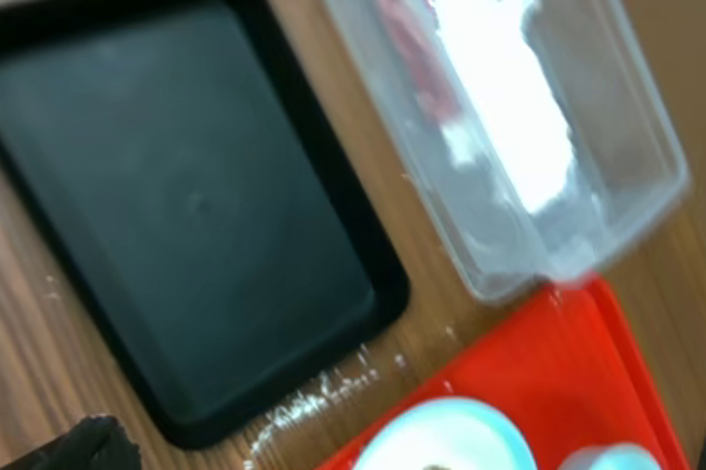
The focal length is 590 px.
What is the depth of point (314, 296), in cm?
42.7
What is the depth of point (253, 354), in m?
0.401
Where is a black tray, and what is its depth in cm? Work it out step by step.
Pixel: (146, 111)
Edge pixels: (56, 250), (312, 95)
Apparent size = √((312 − 56)² + (250 − 95)²) = 299 px
True size ≈ 19.1 cm
Distance = focal length × true size ÷ apparent size = 590 × 19.1 ÷ 299 = 37.7 cm
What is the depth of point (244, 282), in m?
0.403
